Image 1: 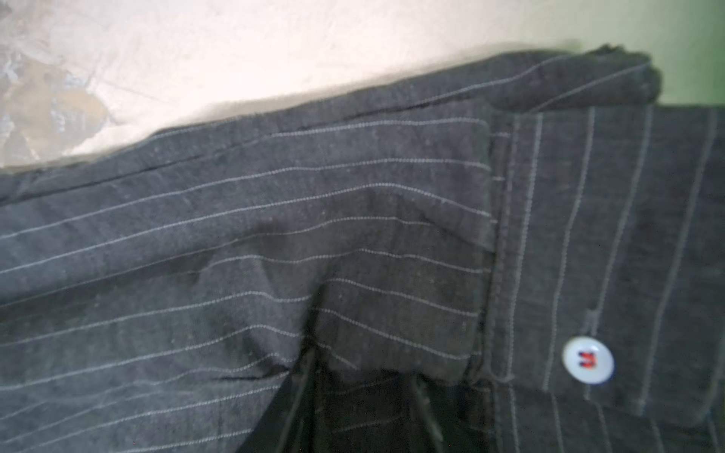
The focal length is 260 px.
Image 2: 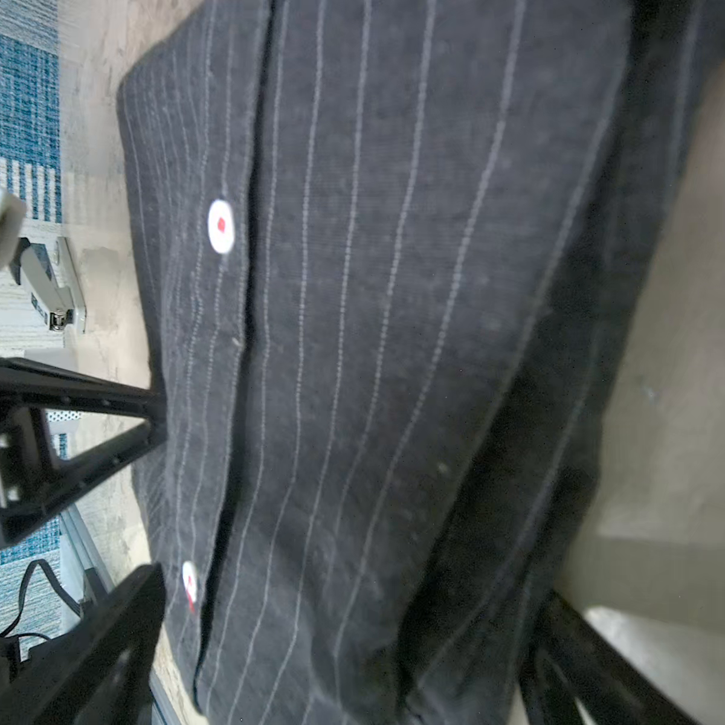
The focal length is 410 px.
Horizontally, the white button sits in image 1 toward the right.
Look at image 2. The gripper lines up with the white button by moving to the left.
